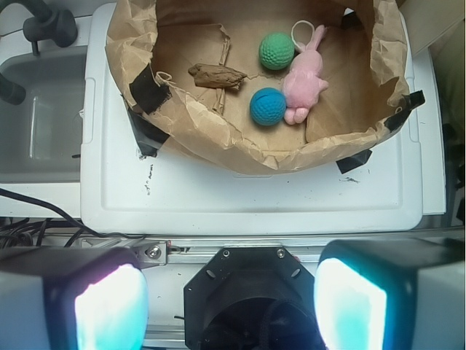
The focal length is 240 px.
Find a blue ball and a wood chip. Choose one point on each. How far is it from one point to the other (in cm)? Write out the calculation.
Blue ball: pixel (267, 107), depth ≈ 25.7 cm
Wood chip: pixel (216, 76), depth ≈ 27.8 cm
Gap in the image plane ≈ 6.9 cm
Depth gap = 27.8 − 25.7 = 2.1 cm
Straight-line distance = √(gap in the image plane² + depth gap²) = √(6.9² + 2.1²) = 7.2 cm
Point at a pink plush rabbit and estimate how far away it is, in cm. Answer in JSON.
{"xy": [306, 79], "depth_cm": 25.0}
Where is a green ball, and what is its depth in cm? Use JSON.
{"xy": [277, 51], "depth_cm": 26.2}
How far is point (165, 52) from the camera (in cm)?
28.8
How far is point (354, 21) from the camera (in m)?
0.268
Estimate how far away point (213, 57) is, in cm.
28.8
